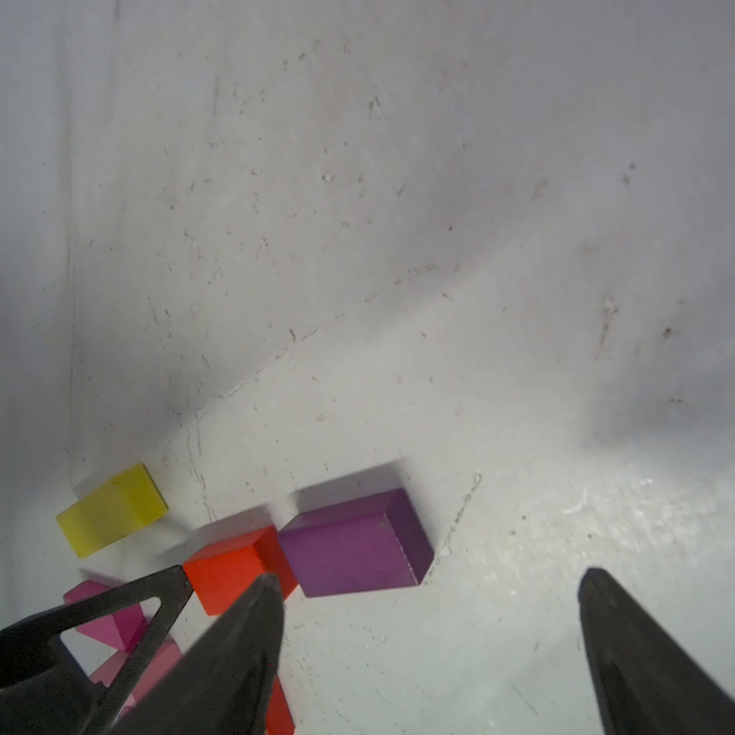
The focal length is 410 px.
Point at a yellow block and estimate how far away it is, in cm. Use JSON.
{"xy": [122, 506], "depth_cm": 21.5}
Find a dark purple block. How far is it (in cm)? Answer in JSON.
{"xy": [355, 547], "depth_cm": 15.0}
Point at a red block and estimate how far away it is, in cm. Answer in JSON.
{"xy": [224, 568], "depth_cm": 18.9}
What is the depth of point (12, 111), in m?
0.19
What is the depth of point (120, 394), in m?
0.21
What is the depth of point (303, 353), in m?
0.16
